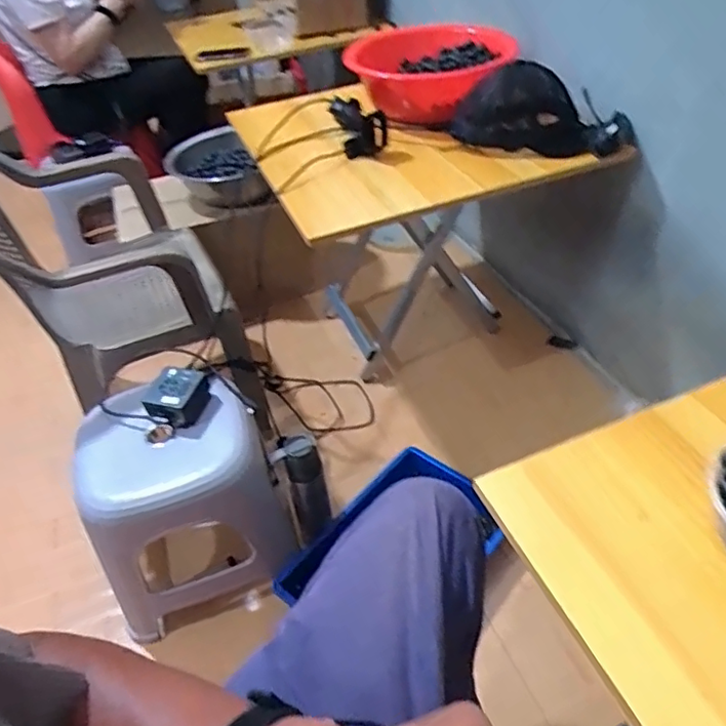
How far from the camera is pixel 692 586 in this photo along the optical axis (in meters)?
0.515

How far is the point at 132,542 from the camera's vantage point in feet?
2.572

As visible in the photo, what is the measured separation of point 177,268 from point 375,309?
65.1 centimetres

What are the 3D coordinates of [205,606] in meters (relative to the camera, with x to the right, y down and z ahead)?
(-0.242, 0.375, 0.906)

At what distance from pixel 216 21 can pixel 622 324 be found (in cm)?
150.7

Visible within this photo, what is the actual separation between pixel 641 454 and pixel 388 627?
0.282 metres

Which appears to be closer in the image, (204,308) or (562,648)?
(562,648)

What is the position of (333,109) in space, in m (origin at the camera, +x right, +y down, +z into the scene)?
(-0.054, -0.473, 1.098)

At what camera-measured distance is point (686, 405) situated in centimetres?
56.0

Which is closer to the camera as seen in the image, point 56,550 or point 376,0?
point 56,550

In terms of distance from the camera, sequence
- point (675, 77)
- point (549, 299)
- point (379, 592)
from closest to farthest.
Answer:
point (379, 592)
point (675, 77)
point (549, 299)

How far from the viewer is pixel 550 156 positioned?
3.133 feet

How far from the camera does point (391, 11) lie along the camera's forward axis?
169.4 centimetres

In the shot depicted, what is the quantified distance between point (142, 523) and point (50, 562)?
0.351 meters

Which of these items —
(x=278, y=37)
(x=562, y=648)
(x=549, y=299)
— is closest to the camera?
(x=562, y=648)

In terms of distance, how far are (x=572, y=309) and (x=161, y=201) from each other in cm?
99.4

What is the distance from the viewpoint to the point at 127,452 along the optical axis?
83.1 cm

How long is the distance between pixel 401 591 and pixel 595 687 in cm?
44.0

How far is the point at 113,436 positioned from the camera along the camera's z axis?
0.842 meters

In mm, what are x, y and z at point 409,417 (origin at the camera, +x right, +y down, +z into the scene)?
(97, 114, 1221)

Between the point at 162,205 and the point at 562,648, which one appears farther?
the point at 162,205

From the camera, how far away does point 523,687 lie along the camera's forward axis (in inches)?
32.70

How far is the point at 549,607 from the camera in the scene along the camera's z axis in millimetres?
892
